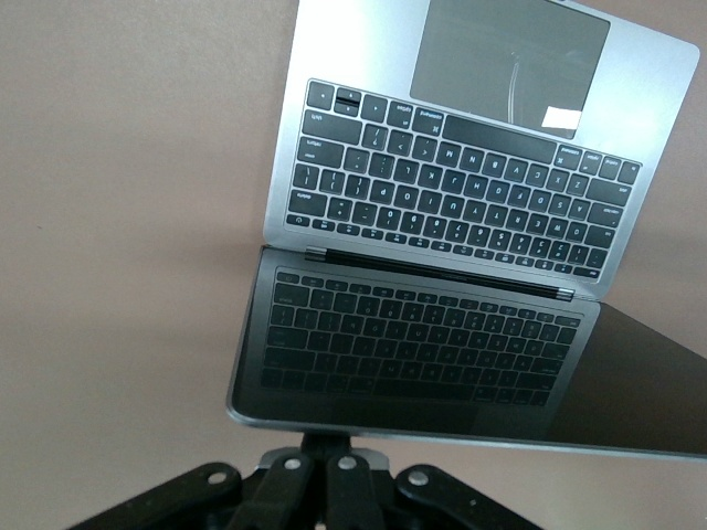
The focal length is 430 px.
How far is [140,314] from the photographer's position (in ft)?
1.051

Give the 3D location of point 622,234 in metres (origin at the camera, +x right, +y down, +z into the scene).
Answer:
(0.227, -0.030, 0.363)

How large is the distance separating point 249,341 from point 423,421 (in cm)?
7.5

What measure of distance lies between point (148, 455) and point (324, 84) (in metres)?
0.328

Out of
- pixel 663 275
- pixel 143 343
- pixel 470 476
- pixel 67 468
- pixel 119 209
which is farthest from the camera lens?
pixel 470 476

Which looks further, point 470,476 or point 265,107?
point 470,476

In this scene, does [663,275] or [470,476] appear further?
[470,476]

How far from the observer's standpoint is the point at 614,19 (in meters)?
0.308

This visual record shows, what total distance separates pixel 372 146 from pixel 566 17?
16.6 centimetres

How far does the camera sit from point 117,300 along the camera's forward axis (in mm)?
315

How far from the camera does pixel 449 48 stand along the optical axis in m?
0.294

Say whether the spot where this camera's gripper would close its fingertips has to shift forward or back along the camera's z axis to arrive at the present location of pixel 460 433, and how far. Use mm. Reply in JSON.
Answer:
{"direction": "back", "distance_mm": 21}

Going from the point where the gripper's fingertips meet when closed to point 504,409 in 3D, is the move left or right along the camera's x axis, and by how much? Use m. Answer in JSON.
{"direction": "right", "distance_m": 0.067}

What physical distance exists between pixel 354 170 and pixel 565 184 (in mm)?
171

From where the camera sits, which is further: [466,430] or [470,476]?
[470,476]

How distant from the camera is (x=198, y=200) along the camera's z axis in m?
0.303

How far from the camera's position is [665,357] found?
0.264 metres

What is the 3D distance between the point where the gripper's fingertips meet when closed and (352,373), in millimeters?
24

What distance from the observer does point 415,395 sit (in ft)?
0.526

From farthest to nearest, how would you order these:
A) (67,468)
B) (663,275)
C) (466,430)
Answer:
(663,275), (67,468), (466,430)

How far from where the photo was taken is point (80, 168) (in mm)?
284

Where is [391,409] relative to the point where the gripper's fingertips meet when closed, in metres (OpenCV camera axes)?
(0.022, -0.014, -0.015)

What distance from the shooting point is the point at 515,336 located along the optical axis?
24.4cm

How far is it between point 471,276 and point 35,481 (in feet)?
1.294

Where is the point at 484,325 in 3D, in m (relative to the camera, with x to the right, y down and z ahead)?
(0.074, 0.032, 0.249)

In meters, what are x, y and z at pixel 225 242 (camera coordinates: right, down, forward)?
(-0.096, -0.020, 0.315)

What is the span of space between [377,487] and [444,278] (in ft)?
0.799
